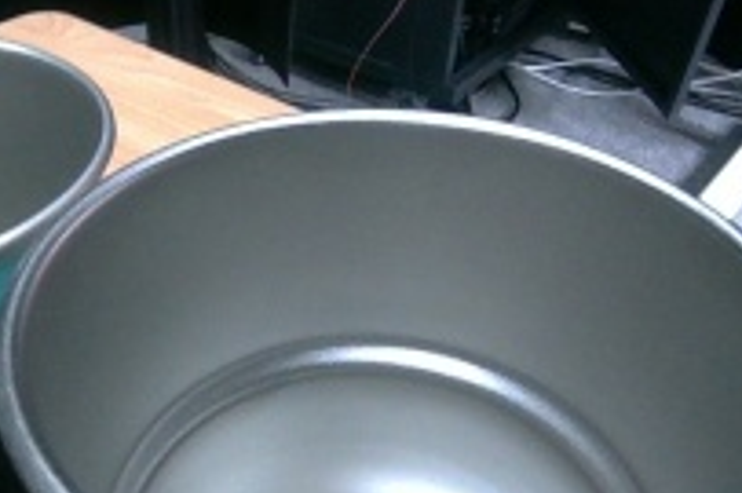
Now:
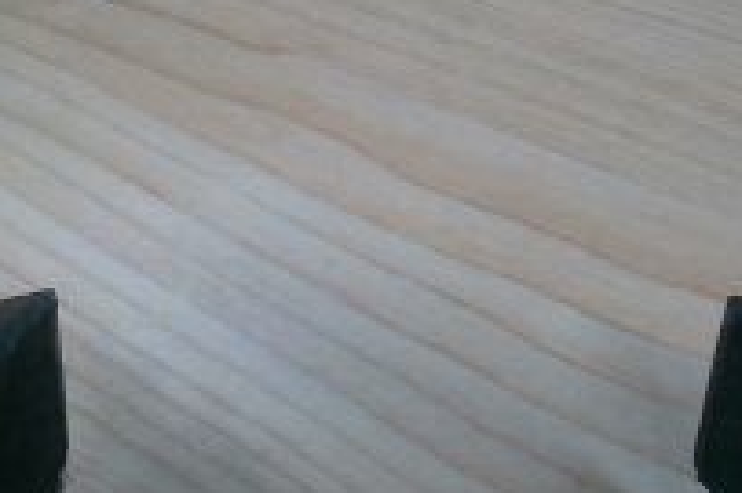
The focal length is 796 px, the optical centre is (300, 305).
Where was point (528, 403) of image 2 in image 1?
out of view
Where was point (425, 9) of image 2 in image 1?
out of view
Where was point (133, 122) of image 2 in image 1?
out of view
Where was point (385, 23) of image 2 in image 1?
out of view
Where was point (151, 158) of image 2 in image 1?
out of view
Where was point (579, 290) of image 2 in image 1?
out of view
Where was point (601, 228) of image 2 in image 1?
out of view
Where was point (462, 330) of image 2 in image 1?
out of view
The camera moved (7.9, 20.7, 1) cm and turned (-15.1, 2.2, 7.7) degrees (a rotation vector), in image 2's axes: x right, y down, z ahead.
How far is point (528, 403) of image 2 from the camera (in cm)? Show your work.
Same point in image 1: out of view, so can't triangulate
Depth by eye ~ 11.8 cm
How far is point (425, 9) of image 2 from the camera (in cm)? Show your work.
Same point in image 1: out of view, so can't triangulate
Depth by eye ~ 16.8 cm
